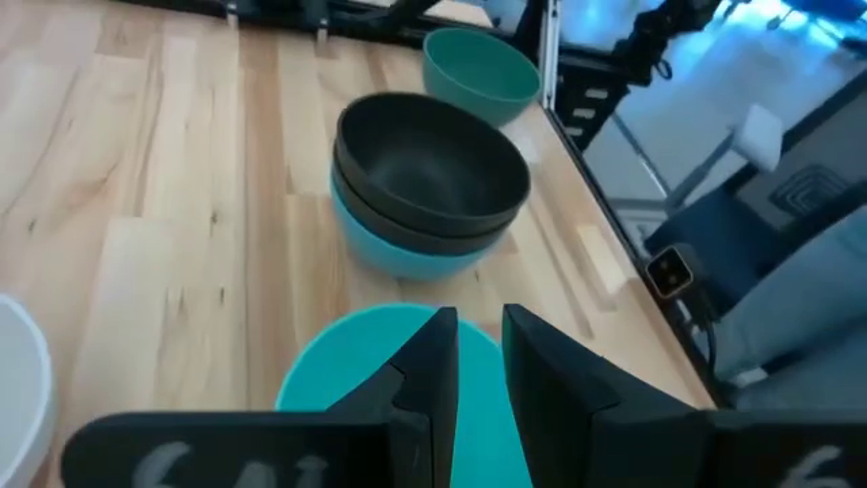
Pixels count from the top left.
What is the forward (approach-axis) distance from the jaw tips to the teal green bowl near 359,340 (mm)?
144
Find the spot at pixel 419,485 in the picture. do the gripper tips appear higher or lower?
higher
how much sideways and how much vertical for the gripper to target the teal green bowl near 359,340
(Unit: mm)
left 60, down 94
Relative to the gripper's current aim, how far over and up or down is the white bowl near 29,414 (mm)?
left 208, down 91
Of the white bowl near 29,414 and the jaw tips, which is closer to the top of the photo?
the jaw tips
